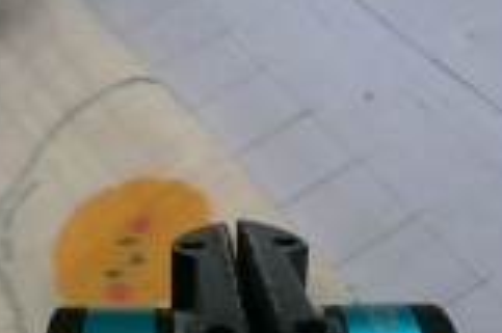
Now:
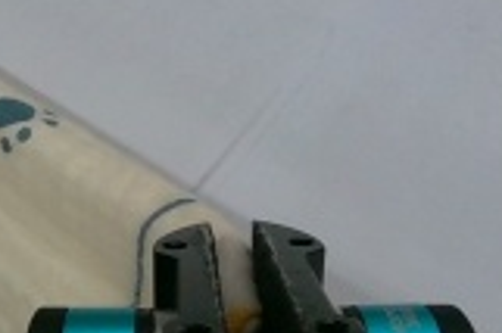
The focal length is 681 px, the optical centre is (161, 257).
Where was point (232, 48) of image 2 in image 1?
out of view
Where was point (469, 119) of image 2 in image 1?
out of view
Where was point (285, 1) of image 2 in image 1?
out of view
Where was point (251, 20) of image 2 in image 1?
out of view
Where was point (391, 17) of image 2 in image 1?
out of view
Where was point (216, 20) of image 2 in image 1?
out of view
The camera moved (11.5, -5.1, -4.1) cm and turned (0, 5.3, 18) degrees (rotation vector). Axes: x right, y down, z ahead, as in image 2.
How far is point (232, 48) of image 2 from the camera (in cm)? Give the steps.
Match in image 1: out of view, so can't triangulate
Estimated depth: about 19.8 cm
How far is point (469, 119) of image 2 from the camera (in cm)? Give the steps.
Match in image 1: out of view, so can't triangulate
Estimated depth: about 16.5 cm
